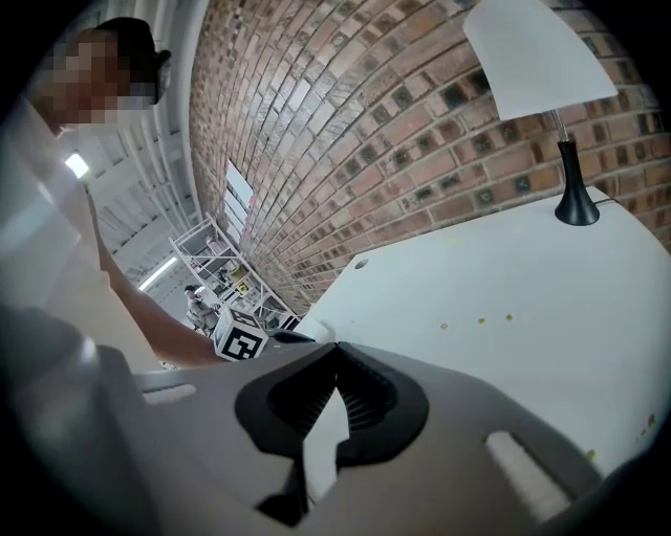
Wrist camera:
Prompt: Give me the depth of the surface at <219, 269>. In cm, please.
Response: 193.0 cm

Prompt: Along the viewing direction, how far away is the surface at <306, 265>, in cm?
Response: 103.8 cm

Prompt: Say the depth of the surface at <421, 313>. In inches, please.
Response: 9.5 in

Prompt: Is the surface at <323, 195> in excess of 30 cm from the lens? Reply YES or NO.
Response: YES

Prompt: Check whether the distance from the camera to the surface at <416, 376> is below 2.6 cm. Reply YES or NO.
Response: NO

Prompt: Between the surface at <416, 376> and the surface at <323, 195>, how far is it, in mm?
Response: 623 mm

